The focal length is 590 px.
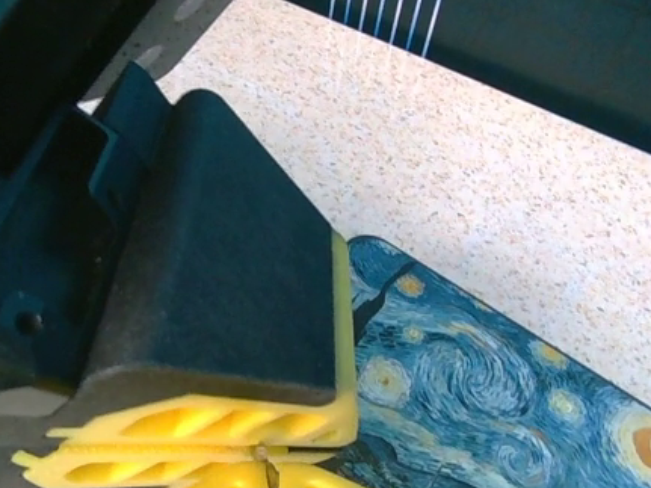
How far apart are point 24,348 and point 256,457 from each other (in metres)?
0.051

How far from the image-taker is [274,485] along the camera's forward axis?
80 mm

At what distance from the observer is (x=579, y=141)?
51.3 centimetres

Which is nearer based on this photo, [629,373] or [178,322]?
[178,322]

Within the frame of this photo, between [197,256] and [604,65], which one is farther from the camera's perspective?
[604,65]

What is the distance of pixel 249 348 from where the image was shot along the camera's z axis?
2.95 inches

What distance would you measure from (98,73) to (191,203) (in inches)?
0.88

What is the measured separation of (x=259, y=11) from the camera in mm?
610

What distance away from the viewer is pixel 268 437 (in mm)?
95

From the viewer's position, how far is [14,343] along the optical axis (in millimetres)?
58

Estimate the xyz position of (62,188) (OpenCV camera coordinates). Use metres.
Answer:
(-0.034, -0.007, 0.074)

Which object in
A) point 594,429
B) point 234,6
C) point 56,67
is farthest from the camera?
point 234,6

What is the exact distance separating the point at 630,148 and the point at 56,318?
536 mm

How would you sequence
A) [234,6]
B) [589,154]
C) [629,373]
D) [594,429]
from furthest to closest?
[234,6]
[589,154]
[629,373]
[594,429]

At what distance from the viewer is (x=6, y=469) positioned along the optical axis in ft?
0.265

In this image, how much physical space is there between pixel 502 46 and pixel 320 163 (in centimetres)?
21.9

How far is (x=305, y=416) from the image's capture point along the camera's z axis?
9.1 cm

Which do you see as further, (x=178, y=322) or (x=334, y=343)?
(x=334, y=343)

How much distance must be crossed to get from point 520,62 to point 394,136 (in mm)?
151

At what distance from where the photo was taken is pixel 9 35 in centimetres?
5.7

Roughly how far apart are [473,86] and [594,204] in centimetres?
15.8

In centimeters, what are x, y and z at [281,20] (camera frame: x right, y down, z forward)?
(-4.5, -22.3, 60.0)

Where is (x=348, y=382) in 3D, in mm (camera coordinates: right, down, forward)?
(3, 21, 89)
